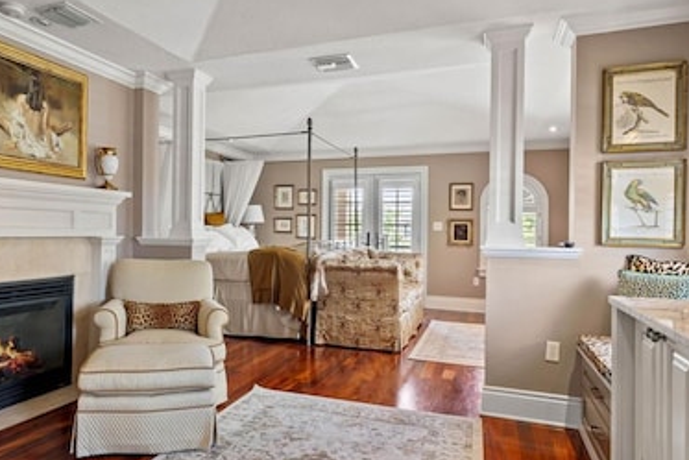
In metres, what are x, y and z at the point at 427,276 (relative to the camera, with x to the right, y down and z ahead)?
(1.23, 0.73, 8.02)

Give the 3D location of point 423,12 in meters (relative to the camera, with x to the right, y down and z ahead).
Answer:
(0.46, -1.31, 3.20)

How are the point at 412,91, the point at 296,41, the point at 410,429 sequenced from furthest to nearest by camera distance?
the point at 412,91
the point at 296,41
the point at 410,429

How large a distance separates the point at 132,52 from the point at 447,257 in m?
5.60

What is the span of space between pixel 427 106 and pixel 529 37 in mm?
2908

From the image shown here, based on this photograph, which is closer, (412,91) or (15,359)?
(15,359)

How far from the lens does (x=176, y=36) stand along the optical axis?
11.2ft

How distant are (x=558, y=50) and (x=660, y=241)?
1.66 meters

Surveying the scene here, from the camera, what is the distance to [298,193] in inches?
341

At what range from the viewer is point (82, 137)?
360 cm

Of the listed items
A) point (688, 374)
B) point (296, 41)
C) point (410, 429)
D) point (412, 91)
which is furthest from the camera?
point (412, 91)

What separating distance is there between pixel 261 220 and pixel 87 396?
19.9 feet

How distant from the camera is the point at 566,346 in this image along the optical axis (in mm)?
3299

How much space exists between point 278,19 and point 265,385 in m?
2.55

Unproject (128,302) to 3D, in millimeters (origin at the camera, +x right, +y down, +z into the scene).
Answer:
(-1454, 485, 3217)

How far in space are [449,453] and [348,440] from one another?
0.53 m

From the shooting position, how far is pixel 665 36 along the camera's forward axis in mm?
3320

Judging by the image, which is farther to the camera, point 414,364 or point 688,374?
point 414,364

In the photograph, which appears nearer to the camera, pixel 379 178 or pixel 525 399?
pixel 525 399

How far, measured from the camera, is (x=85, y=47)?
3.47m

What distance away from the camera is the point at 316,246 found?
7019 mm

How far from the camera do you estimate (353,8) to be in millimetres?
3140

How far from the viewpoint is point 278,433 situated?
2.81 metres
